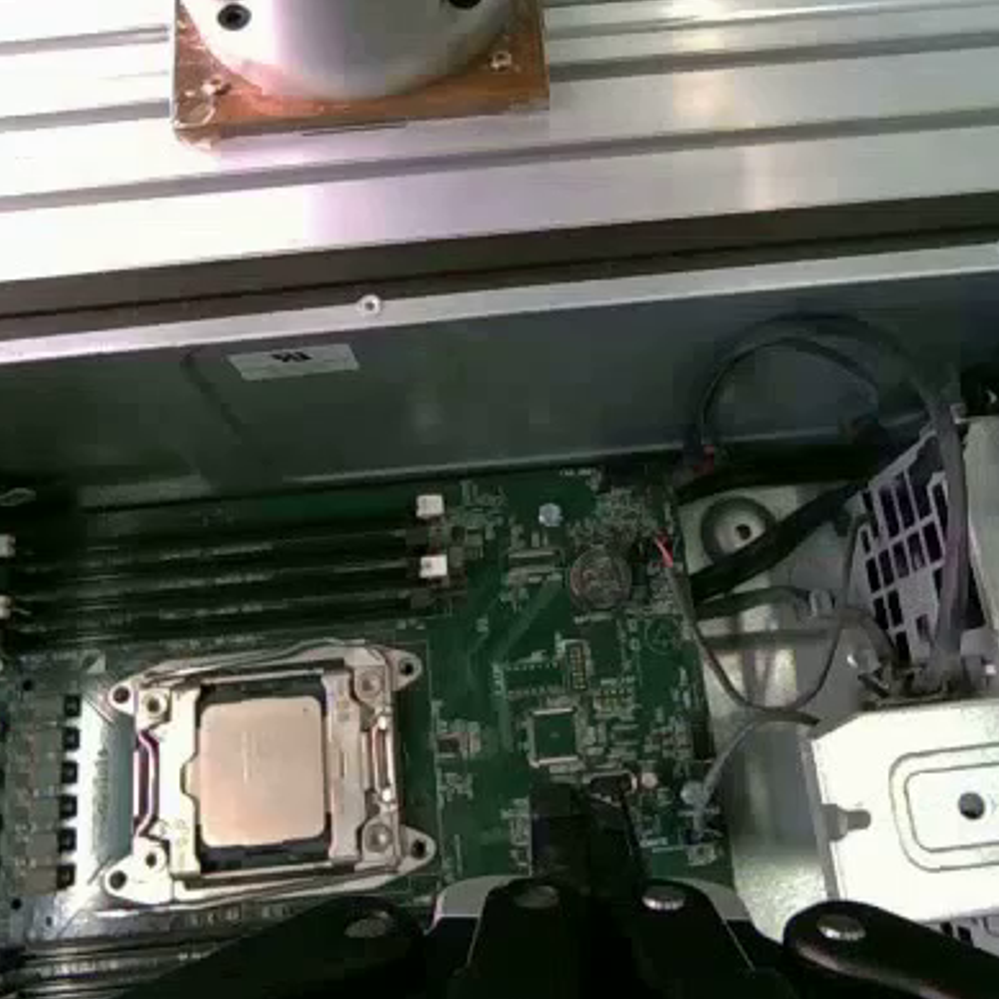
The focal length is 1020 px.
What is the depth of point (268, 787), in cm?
31.5
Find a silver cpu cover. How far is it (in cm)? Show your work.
Position in the image: (265, 776)
Endpoints: (251, 654), (272, 895)
Size in the image = sqrt((272 - 251)^2 + (895 - 654)^2) = 242 px
Actual size ≈ 7.4 cm
Depth = focal length * actual size / size in the image = 1020 * 7.4 / 242 = 31.2 cm
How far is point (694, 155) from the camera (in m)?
0.238
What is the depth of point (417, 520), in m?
0.347
